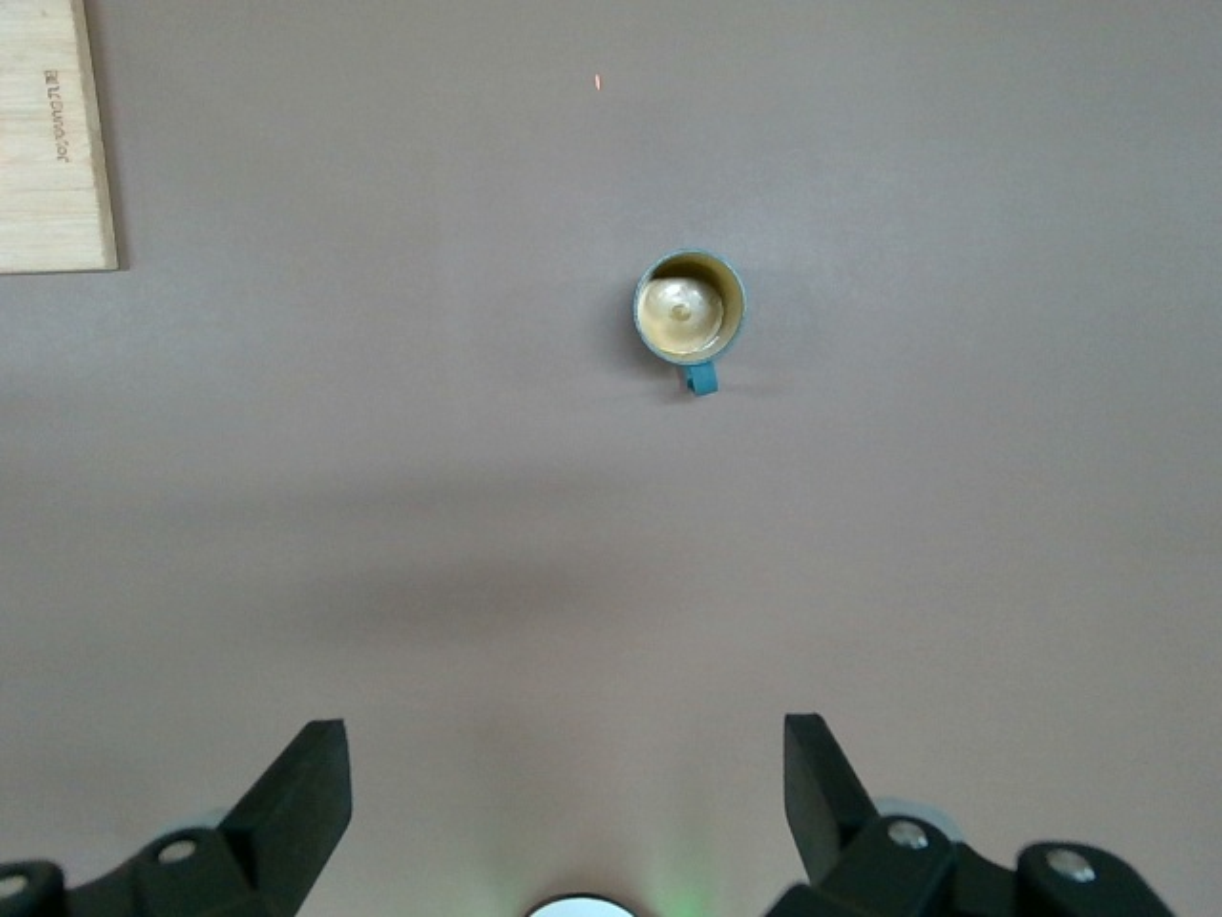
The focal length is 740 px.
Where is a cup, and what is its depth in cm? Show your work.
Pixel: (690, 304)
Edge pixels: (650, 267), (728, 346)
Size in the image = sqrt((728 - 650)^2 + (346 - 267)^2) = 111 px
Real size ≈ 9.2 cm
Depth = focal length * real size / size in the image = 740 * 9.2 / 111 = 61.3 cm
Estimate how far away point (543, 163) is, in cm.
61.1
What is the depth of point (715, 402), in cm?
63.9
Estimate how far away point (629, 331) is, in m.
0.63
